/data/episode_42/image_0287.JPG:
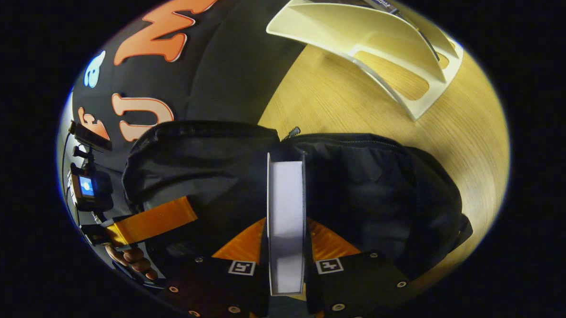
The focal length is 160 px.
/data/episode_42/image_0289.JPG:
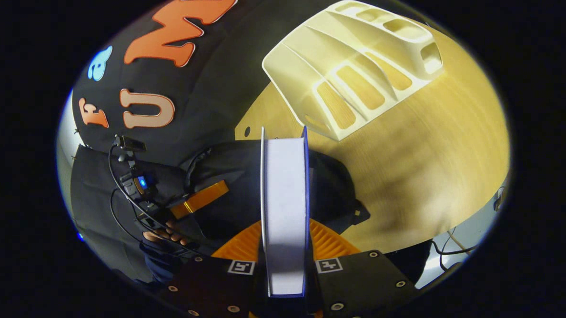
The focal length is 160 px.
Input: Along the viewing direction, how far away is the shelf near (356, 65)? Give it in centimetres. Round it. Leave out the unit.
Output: 30
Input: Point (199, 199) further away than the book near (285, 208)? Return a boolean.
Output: True
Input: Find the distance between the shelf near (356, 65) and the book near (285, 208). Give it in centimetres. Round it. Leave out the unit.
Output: 42
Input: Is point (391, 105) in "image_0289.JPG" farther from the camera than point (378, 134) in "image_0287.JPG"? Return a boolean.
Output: True
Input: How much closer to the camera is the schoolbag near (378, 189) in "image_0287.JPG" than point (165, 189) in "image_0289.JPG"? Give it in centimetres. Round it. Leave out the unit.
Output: 65
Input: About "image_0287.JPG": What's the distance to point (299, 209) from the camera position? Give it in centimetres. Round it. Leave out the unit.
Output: 13
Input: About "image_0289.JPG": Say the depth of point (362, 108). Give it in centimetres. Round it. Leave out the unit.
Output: 29
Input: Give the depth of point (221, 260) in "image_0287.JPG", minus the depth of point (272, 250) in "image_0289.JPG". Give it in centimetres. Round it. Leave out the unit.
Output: -4
